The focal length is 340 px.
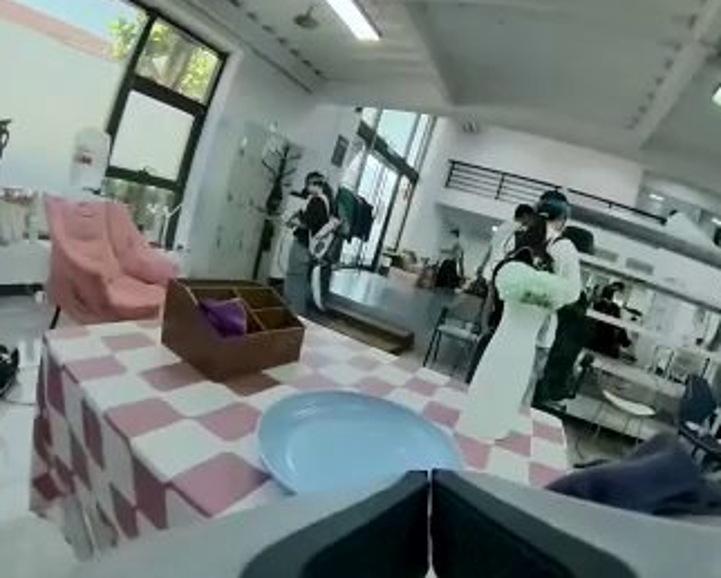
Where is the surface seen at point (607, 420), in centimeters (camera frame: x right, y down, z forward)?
(185.2, 100.8, 203.7)

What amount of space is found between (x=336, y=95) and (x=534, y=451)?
4441 millimetres

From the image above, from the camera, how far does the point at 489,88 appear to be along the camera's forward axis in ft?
9.453

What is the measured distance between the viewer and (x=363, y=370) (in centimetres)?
68.0

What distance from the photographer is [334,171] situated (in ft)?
15.975

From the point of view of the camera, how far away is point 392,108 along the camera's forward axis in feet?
11.988

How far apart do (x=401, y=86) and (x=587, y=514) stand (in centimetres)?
415.5

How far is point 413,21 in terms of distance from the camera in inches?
83.16

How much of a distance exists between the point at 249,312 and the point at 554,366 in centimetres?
204.6

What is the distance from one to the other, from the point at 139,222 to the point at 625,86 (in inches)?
175.39

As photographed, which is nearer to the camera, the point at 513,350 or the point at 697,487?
the point at 697,487

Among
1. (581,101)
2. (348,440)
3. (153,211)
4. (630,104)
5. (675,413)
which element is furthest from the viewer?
(153,211)

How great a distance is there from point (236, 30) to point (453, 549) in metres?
4.041

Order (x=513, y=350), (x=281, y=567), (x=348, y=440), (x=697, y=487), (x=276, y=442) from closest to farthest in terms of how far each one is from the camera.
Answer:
1. (x=281, y=567)
2. (x=697, y=487)
3. (x=276, y=442)
4. (x=348, y=440)
5. (x=513, y=350)

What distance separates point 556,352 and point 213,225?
308.0cm

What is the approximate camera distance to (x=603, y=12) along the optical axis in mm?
1433

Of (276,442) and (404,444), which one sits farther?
(404,444)

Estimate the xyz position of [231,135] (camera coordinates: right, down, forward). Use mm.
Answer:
(-1247, -1441, 3095)

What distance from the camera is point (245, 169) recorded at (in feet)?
10.414

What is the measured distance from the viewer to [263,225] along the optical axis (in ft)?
11.620

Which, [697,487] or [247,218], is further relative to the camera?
[247,218]

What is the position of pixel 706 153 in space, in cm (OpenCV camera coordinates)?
(304.6, -132.4, 200.3)

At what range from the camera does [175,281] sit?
0.549 metres
